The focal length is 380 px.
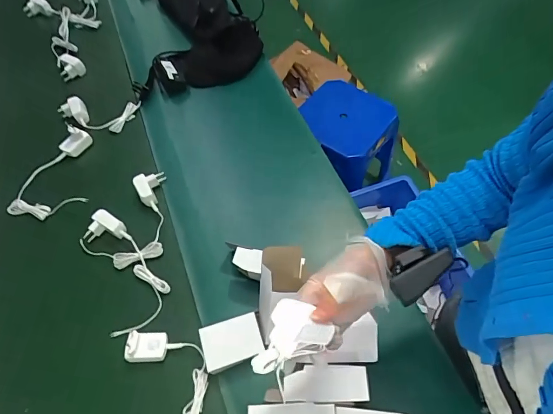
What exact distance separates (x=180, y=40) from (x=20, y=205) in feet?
2.24

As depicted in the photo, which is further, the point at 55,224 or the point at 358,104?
the point at 358,104

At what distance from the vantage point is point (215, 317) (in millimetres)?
664

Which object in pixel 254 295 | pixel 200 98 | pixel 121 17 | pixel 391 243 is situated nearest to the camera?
pixel 391 243

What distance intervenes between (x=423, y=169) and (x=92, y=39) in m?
1.40

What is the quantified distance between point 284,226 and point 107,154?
42.1 cm

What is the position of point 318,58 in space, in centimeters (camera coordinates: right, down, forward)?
(22.6, -80.0, 202.3)

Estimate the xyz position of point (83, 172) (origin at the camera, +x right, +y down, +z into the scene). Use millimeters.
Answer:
(-413, -75, 833)

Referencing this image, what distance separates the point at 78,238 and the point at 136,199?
127mm

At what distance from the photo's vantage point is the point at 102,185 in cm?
80.4

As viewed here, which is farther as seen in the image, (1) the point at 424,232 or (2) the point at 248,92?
(2) the point at 248,92

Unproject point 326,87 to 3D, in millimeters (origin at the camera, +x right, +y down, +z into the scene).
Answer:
(170, -404, 1274)

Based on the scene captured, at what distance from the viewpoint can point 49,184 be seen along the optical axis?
2.654ft

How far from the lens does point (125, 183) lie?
0.79m

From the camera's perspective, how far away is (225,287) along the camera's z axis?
2.248ft

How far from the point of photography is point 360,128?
48.81 inches

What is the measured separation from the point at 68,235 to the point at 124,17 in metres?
0.78

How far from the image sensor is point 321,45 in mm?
2191

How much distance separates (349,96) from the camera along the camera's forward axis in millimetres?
1262

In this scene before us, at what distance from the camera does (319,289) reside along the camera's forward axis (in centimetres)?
40.7

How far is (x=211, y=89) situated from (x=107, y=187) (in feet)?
1.15

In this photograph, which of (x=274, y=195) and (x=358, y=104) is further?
(x=358, y=104)

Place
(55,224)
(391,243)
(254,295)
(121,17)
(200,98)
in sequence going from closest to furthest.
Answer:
(391,243)
(254,295)
(55,224)
(200,98)
(121,17)
